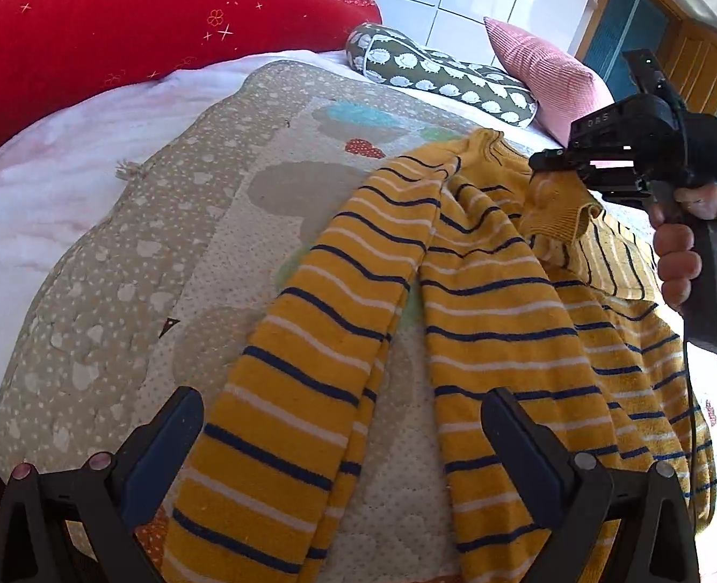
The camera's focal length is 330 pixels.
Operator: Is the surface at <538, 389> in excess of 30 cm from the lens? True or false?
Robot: False.
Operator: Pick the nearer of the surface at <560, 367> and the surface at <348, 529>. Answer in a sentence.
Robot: For the surface at <560, 367> versus the surface at <348, 529>, closer to the camera is the surface at <348, 529>.
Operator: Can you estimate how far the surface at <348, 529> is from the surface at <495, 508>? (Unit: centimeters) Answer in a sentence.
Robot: The vector from the surface at <495, 508> to the surface at <348, 529> has a length of 6.9 cm.
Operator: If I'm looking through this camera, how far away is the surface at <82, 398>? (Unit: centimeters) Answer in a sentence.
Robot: Relative to the camera, the surface at <82, 398> sits at a depth of 11.7 cm.
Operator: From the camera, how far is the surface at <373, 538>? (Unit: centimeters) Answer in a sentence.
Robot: The distance from the camera to the surface at <373, 538> is 12.0 cm.
